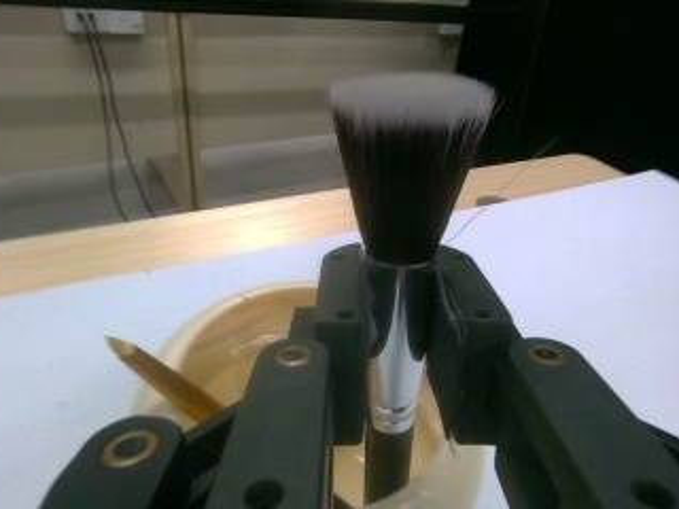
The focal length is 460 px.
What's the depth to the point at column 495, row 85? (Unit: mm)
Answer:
1362 millimetres
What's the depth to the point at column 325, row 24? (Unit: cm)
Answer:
143.0 centimetres
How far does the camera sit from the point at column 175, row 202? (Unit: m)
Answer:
1.571 metres
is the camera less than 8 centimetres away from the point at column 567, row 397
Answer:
Yes
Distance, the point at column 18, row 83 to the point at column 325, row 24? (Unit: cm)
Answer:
85.0 centimetres
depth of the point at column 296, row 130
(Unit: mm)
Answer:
1584 millimetres
